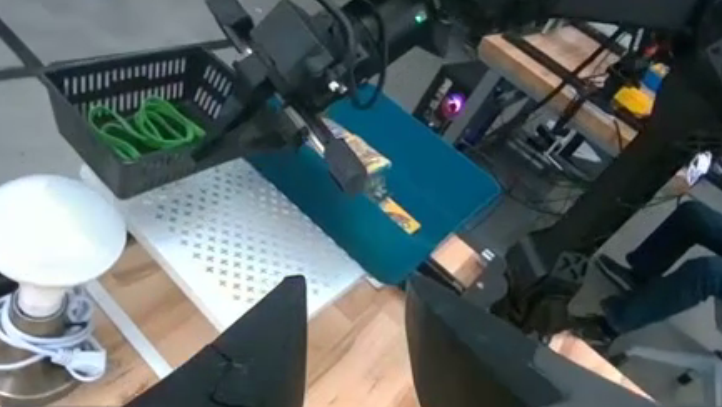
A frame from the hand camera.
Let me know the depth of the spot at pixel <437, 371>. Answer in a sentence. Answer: It's about 88mm away.
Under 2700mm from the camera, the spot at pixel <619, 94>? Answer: Yes.
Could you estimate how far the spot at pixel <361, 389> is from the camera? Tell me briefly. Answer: About 577mm from the camera.
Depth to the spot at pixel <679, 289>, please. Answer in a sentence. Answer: That's 1963mm.
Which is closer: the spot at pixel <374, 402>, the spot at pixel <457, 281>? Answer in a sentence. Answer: The spot at pixel <374, 402> is in front.
